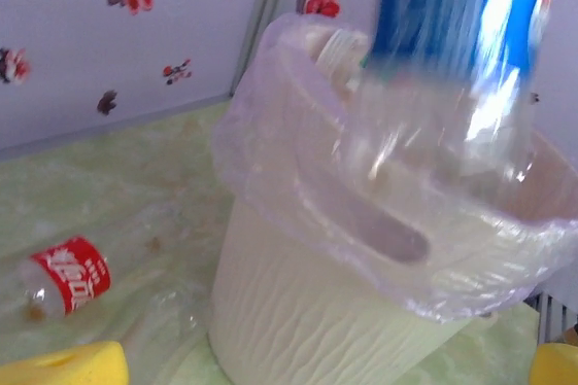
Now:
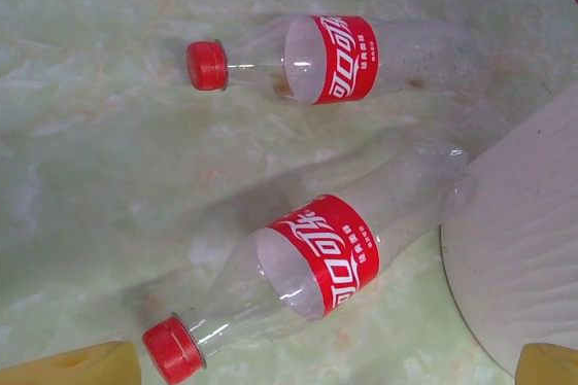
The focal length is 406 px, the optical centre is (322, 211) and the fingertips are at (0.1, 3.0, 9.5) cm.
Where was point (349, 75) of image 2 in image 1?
[86, 293]
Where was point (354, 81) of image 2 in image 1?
[92, 292]
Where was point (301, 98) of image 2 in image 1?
[52, 315]
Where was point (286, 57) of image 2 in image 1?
[26, 292]
